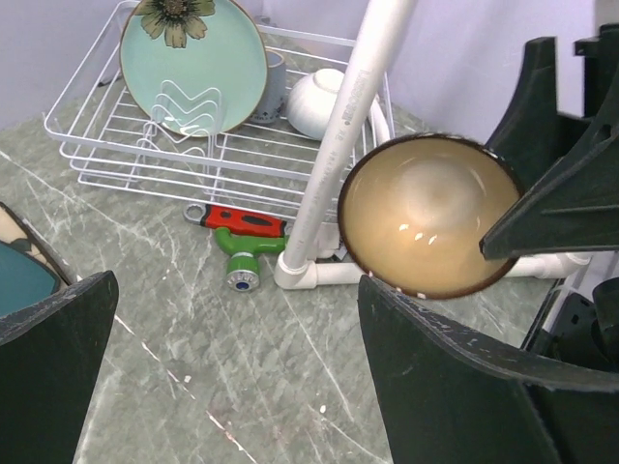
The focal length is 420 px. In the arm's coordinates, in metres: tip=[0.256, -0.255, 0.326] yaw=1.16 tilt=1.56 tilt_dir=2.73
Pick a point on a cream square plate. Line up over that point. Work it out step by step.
Cream square plate: at (14, 227)
Spot straight below the gripper: (205, 458)
Error right in the picture ~ -0.242 m
Error up in the picture ~ 0.226 m
Picture right, in the arm's axes = (cos(yaw), sin(yaw)) = (cos(1.16), sin(1.16)) = (0.399, 0.917)
Picture up, in the arm's axes = (-sin(yaw), cos(yaw)) = (-0.917, 0.399)
Move = error right * picture right + error up * picture up = -0.242 * (0.399, 0.917) + 0.226 * (-0.917, 0.399) = (-0.304, -0.132) m
Goal = tip + move = (0.256, -0.255) + (-0.304, -0.132) = (-0.048, -0.387) m
Length of the move = sqrt((-0.304)**2 + (-0.132)**2) = 0.331 m
Lined up before the move (within 0.02 m)? 0.331 >= 0.02, so no
